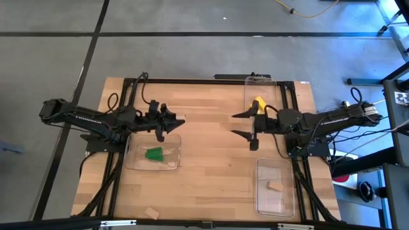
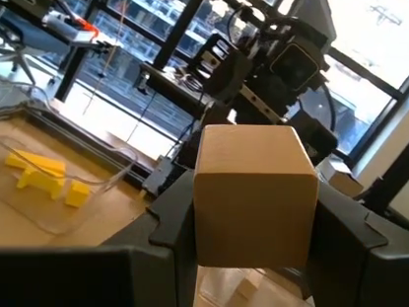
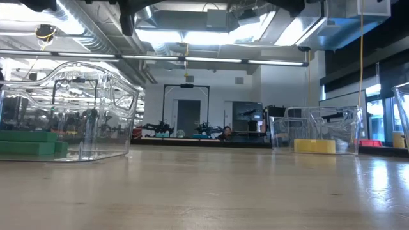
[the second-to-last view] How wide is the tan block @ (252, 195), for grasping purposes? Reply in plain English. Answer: In reality, the tan block @ (252, 195) is 0.031 meters wide.
